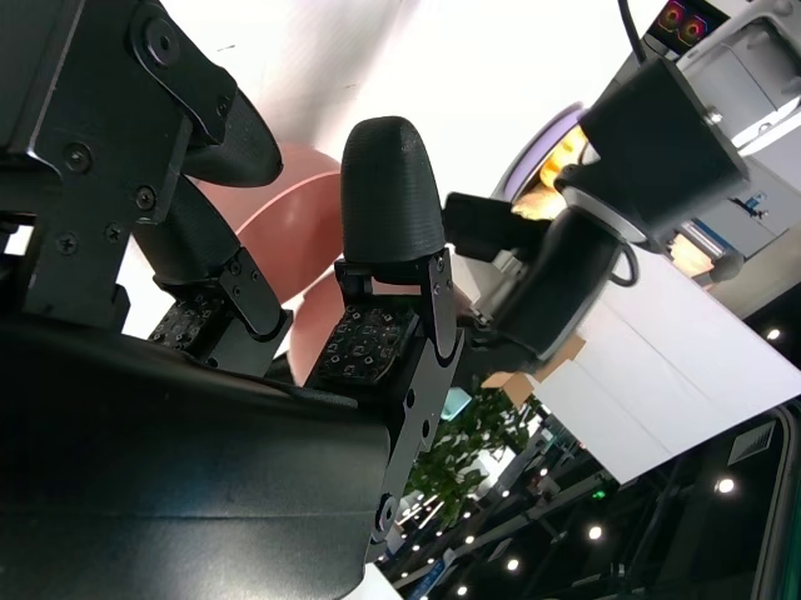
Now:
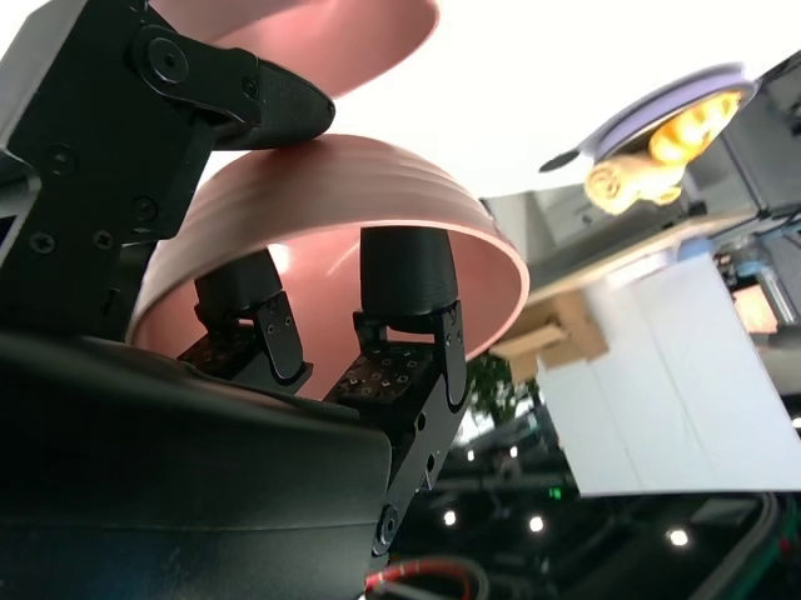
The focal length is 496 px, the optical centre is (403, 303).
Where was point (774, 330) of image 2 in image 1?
[711, 267]
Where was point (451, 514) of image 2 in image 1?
[513, 561]
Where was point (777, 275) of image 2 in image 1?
[691, 221]
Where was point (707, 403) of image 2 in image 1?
[688, 352]
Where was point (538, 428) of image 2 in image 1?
[556, 438]
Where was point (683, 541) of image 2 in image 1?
[731, 486]
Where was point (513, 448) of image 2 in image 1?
[542, 469]
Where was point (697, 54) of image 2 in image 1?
[546, 108]
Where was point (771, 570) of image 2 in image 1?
out of view
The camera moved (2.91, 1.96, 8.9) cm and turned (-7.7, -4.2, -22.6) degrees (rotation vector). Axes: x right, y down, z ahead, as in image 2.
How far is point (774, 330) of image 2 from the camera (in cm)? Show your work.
Same point in image 1: (711, 267)
Lens distortion: small
Without the rotation = (711, 267) rotated by (7.7, 4.2, 22.6) degrees = (767, 333)
Parallax in x = 767 − 774 = -7 px, too small to triangulate
Depth ≈ 217.8 cm
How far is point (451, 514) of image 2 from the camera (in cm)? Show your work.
Same point in image 1: (513, 561)
Lens distortion: small
Without the rotation = (513, 561) rotated by (7.7, 4.2, 22.6) degrees = (452, 513)
Parallax in x = 452 − 451 = 1 px, too small to triangulate
Depth ≈ 500.6 cm
